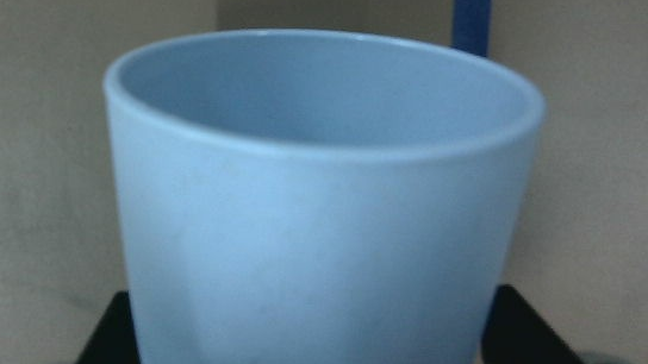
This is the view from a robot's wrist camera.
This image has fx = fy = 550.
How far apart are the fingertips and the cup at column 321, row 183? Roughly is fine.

About 8 centimeters.

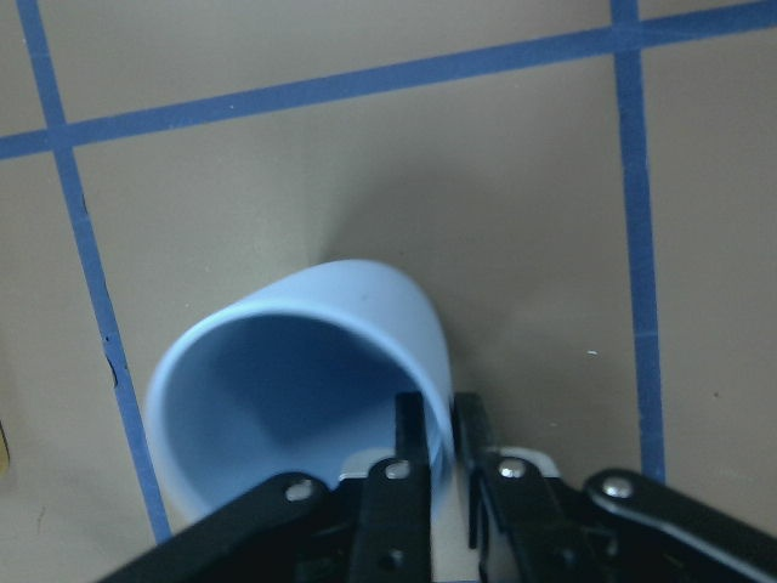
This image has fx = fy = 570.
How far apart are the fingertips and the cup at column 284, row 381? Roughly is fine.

About 7 centimeters.

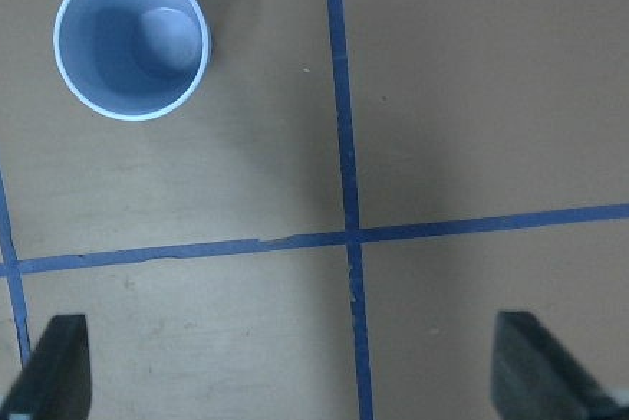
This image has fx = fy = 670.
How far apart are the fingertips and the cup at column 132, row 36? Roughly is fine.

About 31 centimeters.

